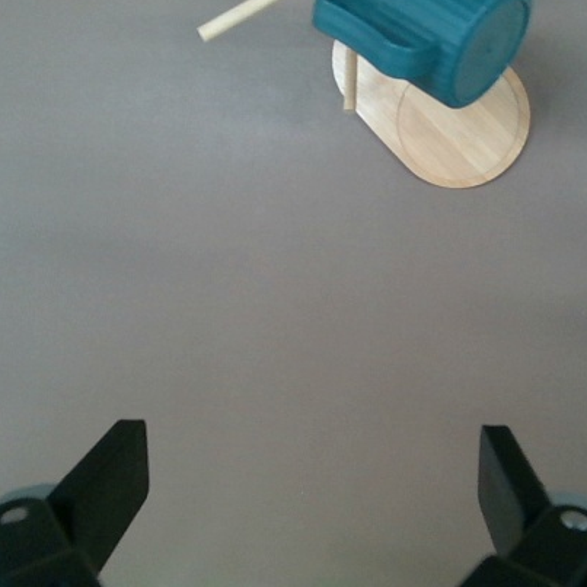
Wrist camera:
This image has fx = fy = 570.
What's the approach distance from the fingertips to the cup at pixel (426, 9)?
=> Roughly 142mm.
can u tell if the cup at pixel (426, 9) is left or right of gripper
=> Right.
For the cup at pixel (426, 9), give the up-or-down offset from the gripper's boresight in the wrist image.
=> Up by 171mm.
